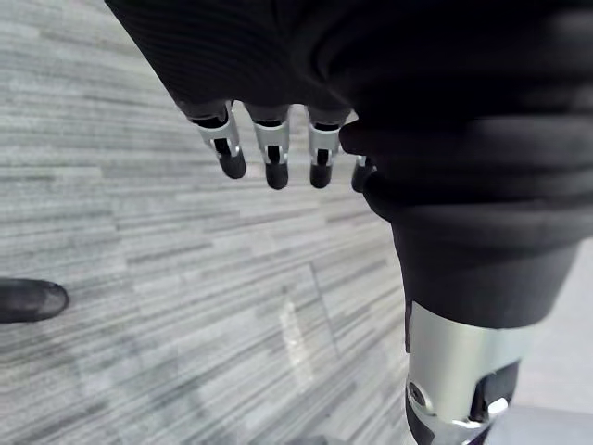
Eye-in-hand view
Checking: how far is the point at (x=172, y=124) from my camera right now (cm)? about 64.3 cm
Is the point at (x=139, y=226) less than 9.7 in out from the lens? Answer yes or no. no
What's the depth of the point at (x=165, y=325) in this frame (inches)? about 21.5 in
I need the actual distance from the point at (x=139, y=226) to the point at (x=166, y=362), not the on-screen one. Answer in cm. about 26.5 cm
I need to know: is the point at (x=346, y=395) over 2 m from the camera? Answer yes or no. no
